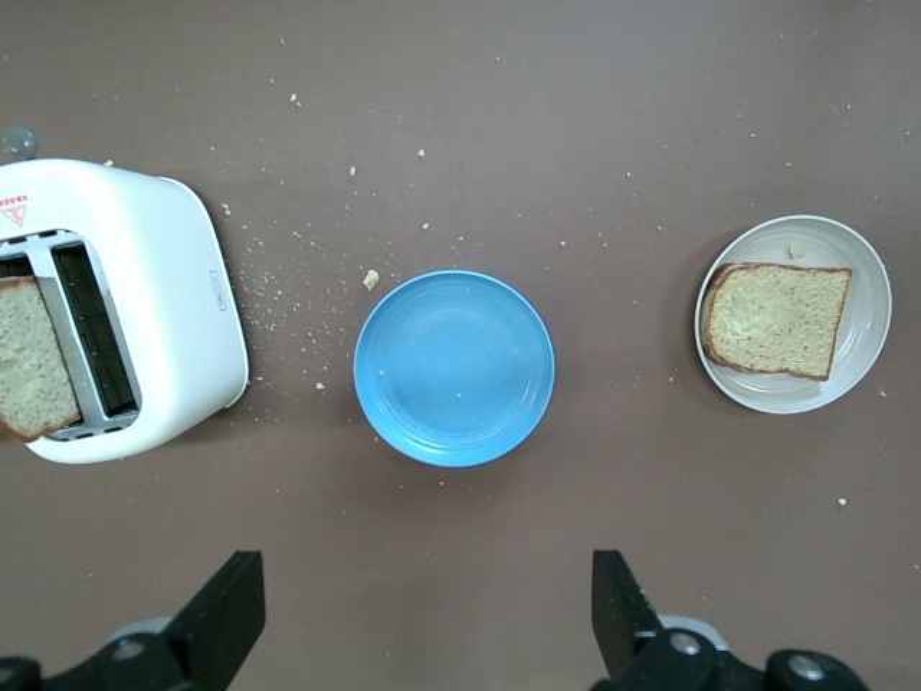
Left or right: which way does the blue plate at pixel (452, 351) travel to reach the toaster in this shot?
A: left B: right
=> A: left
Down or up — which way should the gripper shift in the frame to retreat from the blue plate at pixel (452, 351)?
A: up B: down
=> B: down
